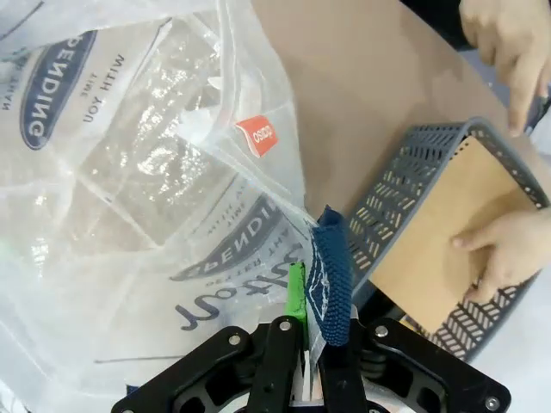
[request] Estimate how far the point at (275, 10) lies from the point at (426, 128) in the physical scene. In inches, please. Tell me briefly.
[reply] It's about 8.6 inches.
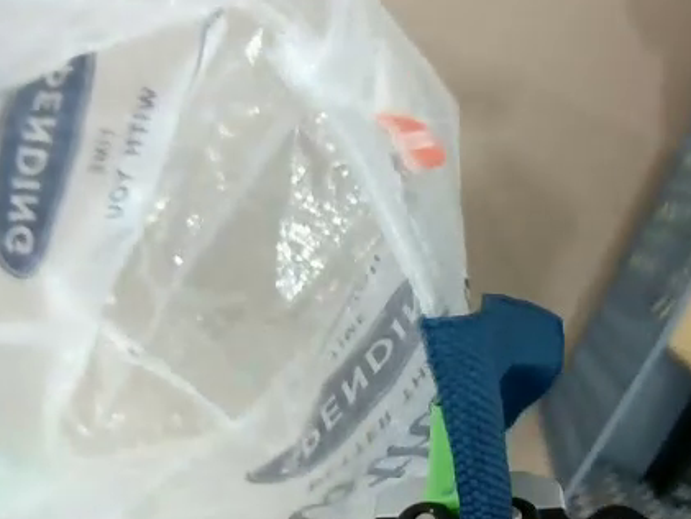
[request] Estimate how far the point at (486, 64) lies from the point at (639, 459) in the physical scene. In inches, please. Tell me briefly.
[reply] It's about 12.0 inches.
